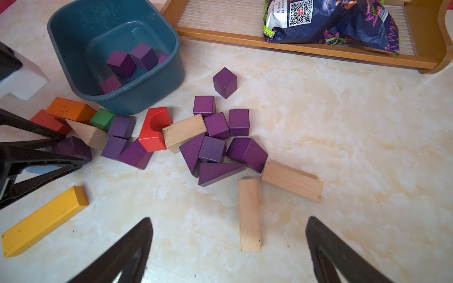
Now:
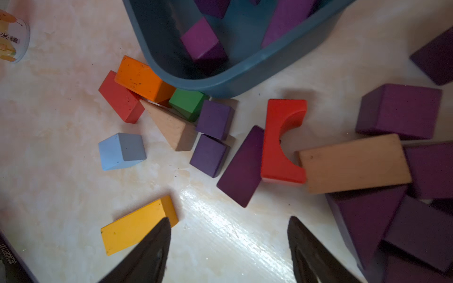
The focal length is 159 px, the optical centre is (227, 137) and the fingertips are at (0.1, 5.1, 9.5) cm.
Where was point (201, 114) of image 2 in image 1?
[111, 125]
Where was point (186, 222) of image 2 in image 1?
[95, 203]
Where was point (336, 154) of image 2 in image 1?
[178, 126]
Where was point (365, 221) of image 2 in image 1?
[190, 151]
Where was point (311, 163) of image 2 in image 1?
[167, 132]
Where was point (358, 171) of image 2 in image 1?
[187, 131]
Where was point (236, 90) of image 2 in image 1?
[131, 108]
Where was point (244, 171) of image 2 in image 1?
[136, 149]
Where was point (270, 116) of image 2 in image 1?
[147, 115]
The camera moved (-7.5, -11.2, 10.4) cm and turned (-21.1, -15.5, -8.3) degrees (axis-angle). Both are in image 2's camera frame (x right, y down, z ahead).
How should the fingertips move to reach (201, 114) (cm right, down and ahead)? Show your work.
Same point in image 1: (111, 125)
Lens distortion: small
Corrected for the turn = (111, 125) rotated by (21.1, 15.5, 8.3) degrees = (165, 54)
Parallax in y = 54 - 114 = -60 px
Pixels from centre = 54 - 137 = -83 px
Depth = (focal length * move down - pixels from centre * move ahead) / parallax = (159 * (-11.2) - (-83) * 10.4) / (-60) = (-1780.8 - (-863.2)) / (-60) = -917.6 / (-60) = 15.3 cm
Right of the camera ≈ -2.5 cm
Down from the camera ≈ -2.0 cm
From the fingertips = (right, down, depth) - fingertips = (-2.5, -2.0, 15.3) - (0.1, 5.1, 9.5) = (-2.6, -7.1, 5.8) cm
Between the fingers? no
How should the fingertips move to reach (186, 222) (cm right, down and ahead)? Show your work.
Same point in image 1: (95, 203)
Lens distortion: small
Corrected for the turn = (95, 203) rotated by (21.1, 15.5, 8.3) degrees = (158, 123)
Parallax in y = 123 - 222 = -99 px
Pixels from centre = 123 - 137 = -14 px
Depth = (focal length * move down - pixels from centre * move ahead) / parallax = (159 * (-11.2) - (-14) * 10.4) / (-99) = (-1780.8 - (-145.6)) / (-99) = -1635.2 / (-99) = 16.5 cm
Right of the camera ≈ -4.3 cm
Down from the camera ≈ 8.4 cm
From the fingertips = (right, down, depth) - fingertips = (-4.3, 8.4, 16.5) - (0.1, 5.1, 9.5) = (-4.4, 3.3, 7.0) cm
Between the fingers? no
